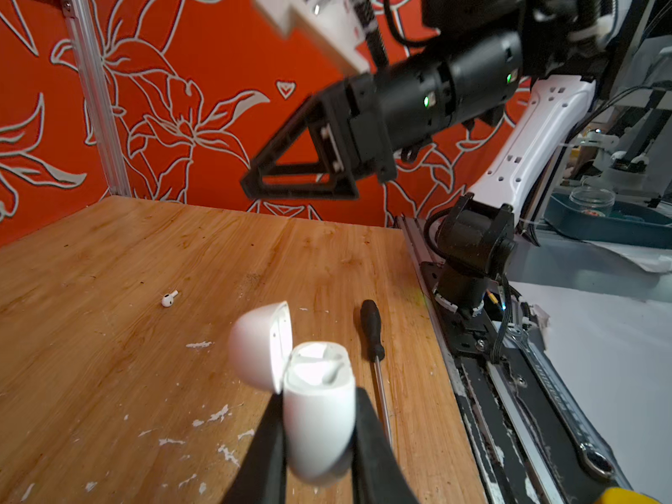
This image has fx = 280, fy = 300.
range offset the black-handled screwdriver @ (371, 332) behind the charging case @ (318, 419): 28.5 cm
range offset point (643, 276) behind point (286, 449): 51.6 cm
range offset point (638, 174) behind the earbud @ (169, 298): 65.1 cm
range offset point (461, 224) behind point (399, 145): 16.0 cm
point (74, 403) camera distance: 25.6 cm
